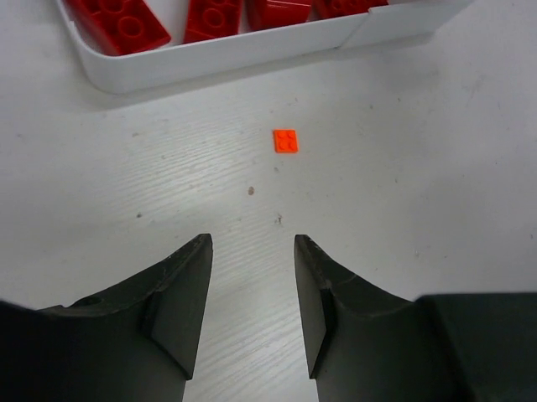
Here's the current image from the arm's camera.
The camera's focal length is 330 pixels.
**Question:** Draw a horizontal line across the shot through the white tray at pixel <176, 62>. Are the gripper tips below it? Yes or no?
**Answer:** Yes

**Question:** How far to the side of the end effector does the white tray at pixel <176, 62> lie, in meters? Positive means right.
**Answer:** -0.047

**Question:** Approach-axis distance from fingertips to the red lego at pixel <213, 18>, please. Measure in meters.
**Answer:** 0.135

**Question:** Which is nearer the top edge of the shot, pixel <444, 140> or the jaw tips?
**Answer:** Pixel <444, 140>

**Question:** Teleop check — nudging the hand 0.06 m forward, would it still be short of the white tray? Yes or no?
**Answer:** Yes

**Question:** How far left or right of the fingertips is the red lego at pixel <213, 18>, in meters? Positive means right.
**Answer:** -0.029

